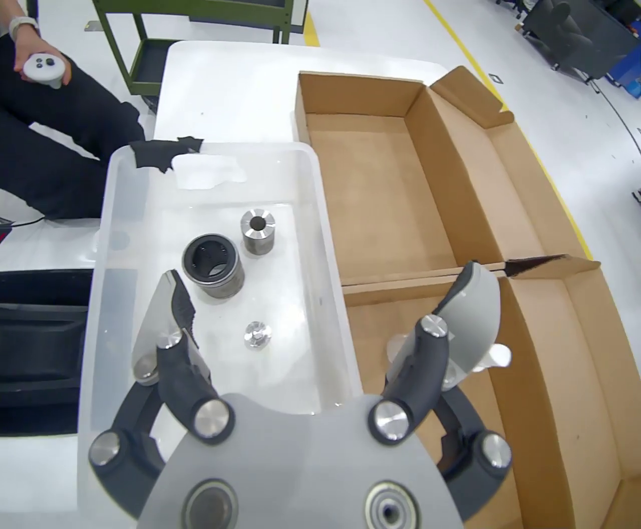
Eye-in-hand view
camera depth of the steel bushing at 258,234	25.9 centimeters.
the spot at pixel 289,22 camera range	82.0 centimeters.
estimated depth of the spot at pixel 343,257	31.5 centimeters.
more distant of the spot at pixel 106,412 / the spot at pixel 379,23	The spot at pixel 379,23.
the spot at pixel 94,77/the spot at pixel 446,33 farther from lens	The spot at pixel 446,33.
